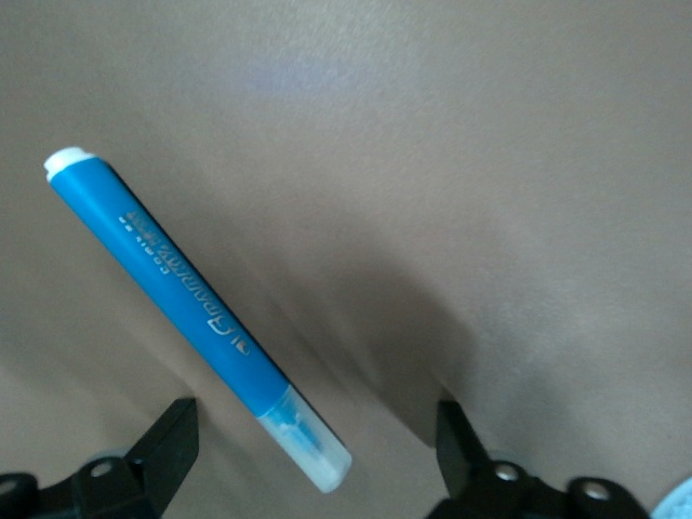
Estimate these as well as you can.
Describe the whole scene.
A blue marker with a white end and a translucent cap lies diagonally on a plain grey-beige surface. Two black gripper fingers with visible screws reach in from the bottom, and soft shadows fall across the surface. A bit of something light blue shows at the bottom right corner.
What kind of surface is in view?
A plain, smooth grey-beige surface
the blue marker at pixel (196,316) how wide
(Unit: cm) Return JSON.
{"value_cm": 1.5}
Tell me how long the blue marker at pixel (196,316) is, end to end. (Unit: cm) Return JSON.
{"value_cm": 13.3}
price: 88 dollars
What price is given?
88 dollars
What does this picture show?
A blue marker with a clear cap lies on a plain greyish surface, with black gripper fingers at the bottom of the view.
